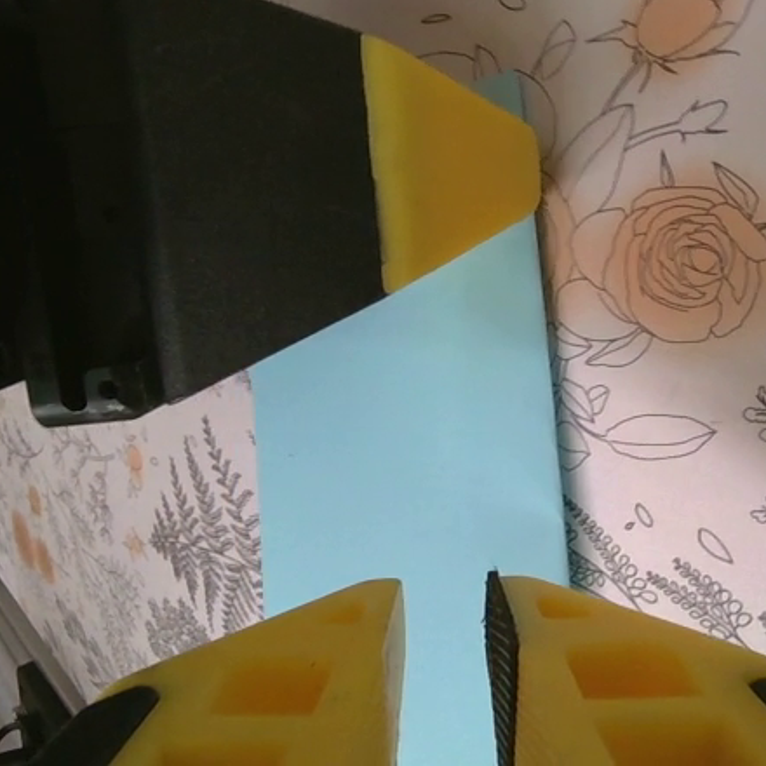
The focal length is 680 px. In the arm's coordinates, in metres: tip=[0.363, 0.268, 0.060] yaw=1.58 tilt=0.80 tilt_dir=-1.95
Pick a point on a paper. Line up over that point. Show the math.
Paper: pixel (404, 436)
Spot straight below the gripper: (623, 504)
Gap right in the picture ≈ -0.056 m
Gap up in the picture ≈ 0.003 m
Picture right, in the arm's axes = (cos(yaw), sin(yaw)) = (cos(1.58), sin(1.58)) = (-0.009, 1.000)
Picture up, in the arm's axes = (-sin(yaw), cos(yaw)) = (-1.000, -0.009)
Move = gap right × picture right + gap up × picture up = -0.056 × (-0.009, 1.000) + 0.003 × (-1.000, -0.009) = (-0.002, -0.056) m
Target = tip + move = (0.363, 0.268) + (-0.002, -0.056) = (0.361, 0.212) m
Length of the move = √((-0.002)² + (-0.056)²) = 0.056 m
Lined up to begin with (within 0.02 m)? 0.056 ≥ 0.02, so no
